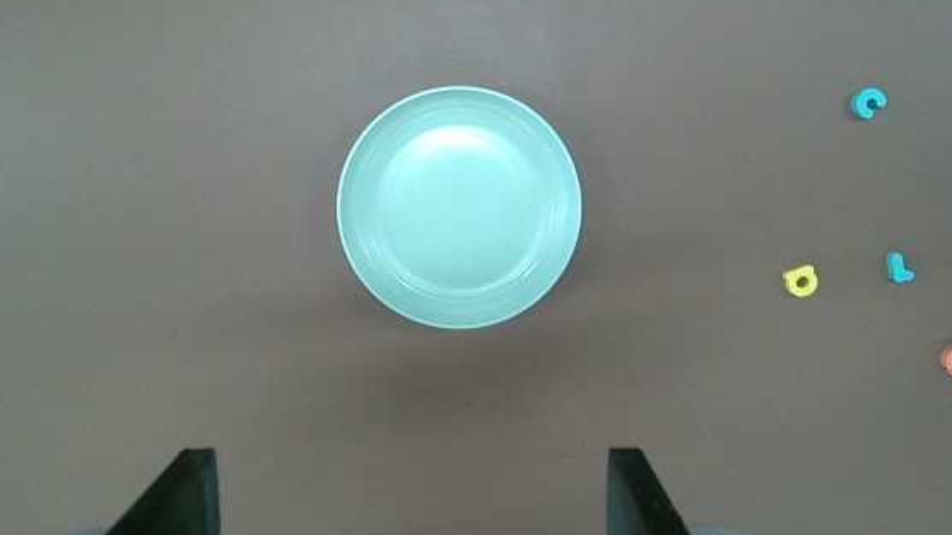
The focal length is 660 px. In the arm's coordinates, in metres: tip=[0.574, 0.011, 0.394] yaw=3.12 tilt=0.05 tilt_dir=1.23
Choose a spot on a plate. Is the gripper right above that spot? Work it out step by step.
Plate: pixel (460, 187)
Where the gripper would land: (451, 225)
Error right in the picture ≈ 0.008 m
Error up in the picture ≈ 0.032 m
Picture right, in the arm's axes = (cos(yaw), sin(yaw)) = (cos(3.12), sin(3.12)) = (-1.000, 0.022)
Picture up, in the arm's axes = (-sin(yaw), cos(yaw)) = (-0.022, -1.000)
Move = error right · picture right + error up · picture up = 0.008 · (-1.000, 0.022) + 0.032 · (-0.022, -1.000) = (-0.009, -0.032) m
New position = tip + move = (0.574, 0.011) + (-0.009, -0.032) = (0.565, -0.021) m
Length of the move = √((-0.009)² + (-0.032)²) = 0.033 m
Lined up (within 0.02 m)? 0.033 ≥ 0.02, so no
